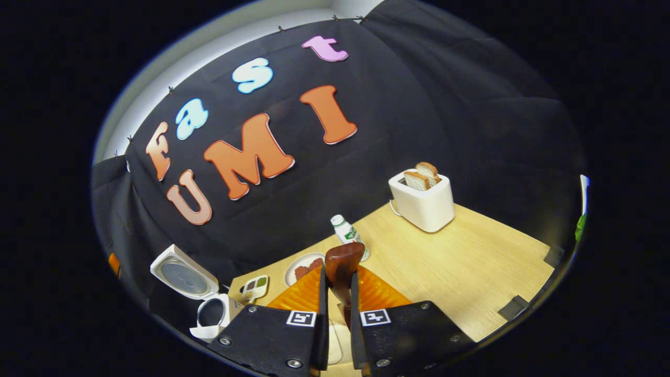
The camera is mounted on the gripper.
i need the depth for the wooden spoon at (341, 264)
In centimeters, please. I'd estimate 10.7 cm.
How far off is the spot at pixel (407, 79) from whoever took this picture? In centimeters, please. Its depth is about 65.9 cm.
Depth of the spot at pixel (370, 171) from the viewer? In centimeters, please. The camera is 78.6 cm from the spot at pixel (370, 171).
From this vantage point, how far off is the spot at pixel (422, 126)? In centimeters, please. It's about 75.2 cm away.
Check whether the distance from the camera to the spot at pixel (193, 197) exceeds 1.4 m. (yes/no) no
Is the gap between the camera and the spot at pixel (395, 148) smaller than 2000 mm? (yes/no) yes
